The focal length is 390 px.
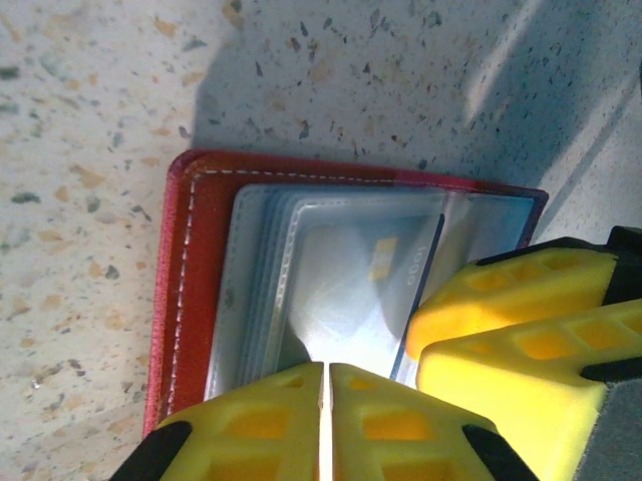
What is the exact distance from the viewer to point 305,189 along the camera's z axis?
7.4 centimetres

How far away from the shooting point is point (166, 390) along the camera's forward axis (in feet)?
0.235

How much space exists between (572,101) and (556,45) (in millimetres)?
41

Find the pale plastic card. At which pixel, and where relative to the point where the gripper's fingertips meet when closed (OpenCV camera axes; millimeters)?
(346, 287), offset (5, -23, -3)

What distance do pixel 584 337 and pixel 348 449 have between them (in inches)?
2.73

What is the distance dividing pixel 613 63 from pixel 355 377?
0.204m

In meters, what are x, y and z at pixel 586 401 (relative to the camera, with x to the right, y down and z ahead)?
(0.052, 0.032, 0.075)

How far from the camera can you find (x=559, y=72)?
150mm

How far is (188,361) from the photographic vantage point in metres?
0.072

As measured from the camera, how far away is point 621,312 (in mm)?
93

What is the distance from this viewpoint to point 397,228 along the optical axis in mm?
96

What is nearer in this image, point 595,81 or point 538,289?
point 538,289

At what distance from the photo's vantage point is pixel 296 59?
2.84 inches

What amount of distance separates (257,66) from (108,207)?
34 mm

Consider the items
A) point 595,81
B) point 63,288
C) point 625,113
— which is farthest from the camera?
point 625,113

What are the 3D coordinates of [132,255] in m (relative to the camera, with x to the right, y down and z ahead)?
(-0.032, 0.003, 0.066)

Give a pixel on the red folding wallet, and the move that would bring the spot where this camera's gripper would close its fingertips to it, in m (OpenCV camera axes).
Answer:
(186, 301), offset (-0.024, -0.024, -0.026)

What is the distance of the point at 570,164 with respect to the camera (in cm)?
20.0

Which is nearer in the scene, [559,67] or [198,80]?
[198,80]
